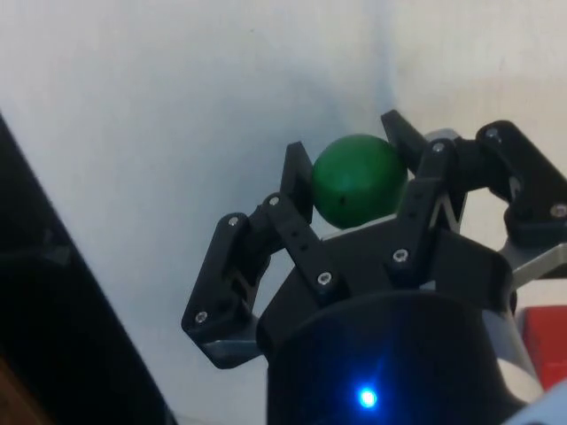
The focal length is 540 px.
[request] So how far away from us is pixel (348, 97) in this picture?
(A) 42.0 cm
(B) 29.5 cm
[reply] (B) 29.5 cm
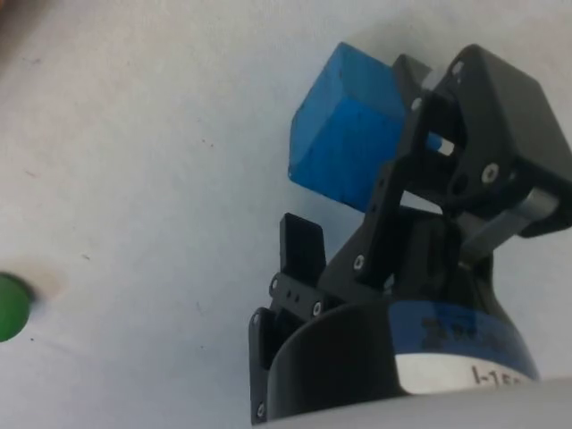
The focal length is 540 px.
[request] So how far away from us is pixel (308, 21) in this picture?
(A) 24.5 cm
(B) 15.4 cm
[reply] (A) 24.5 cm
